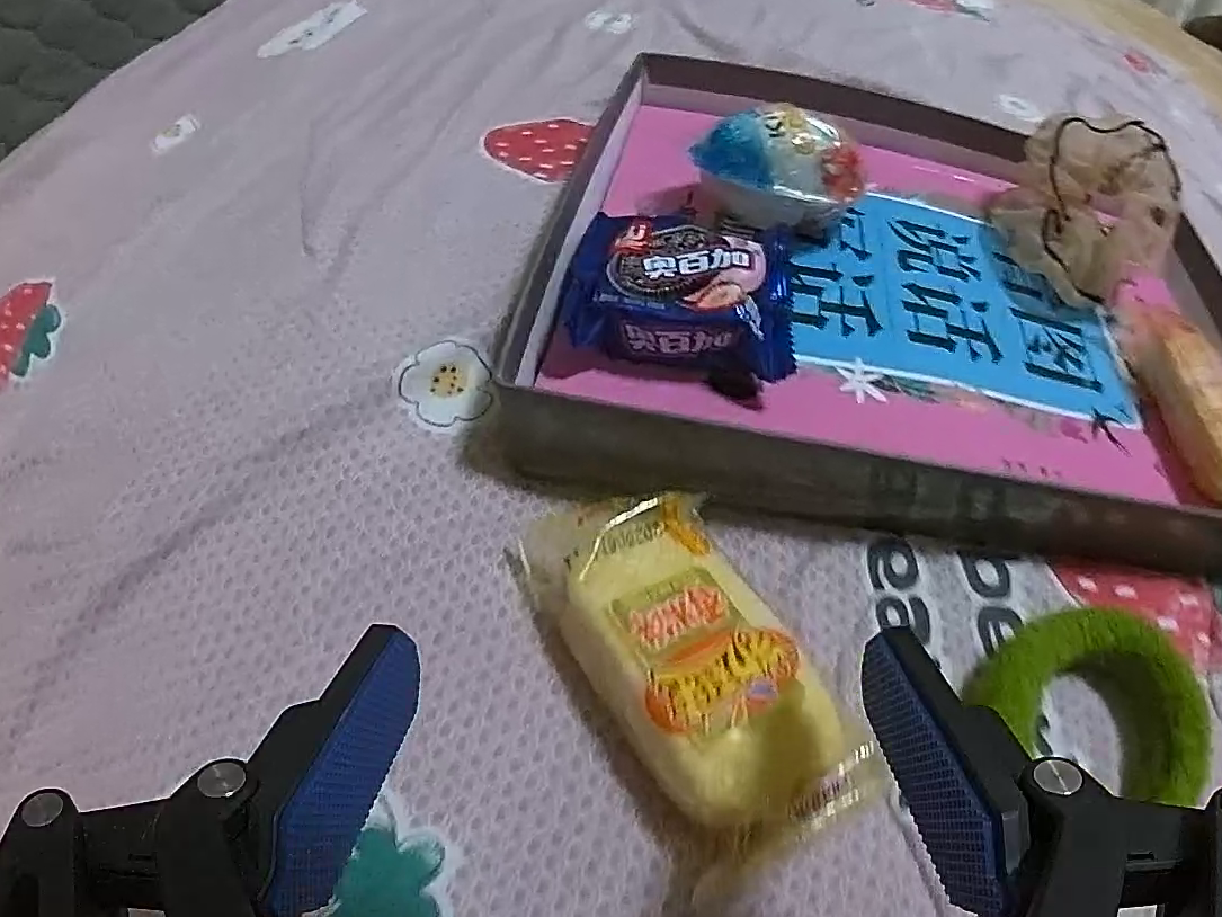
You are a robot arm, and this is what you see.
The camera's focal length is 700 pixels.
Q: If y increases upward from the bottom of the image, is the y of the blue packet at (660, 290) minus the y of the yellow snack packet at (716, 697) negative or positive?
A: positive
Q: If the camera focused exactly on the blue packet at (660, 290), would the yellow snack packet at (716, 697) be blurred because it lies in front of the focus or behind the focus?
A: in front of the focus
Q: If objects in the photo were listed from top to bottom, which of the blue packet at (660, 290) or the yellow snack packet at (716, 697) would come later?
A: the yellow snack packet
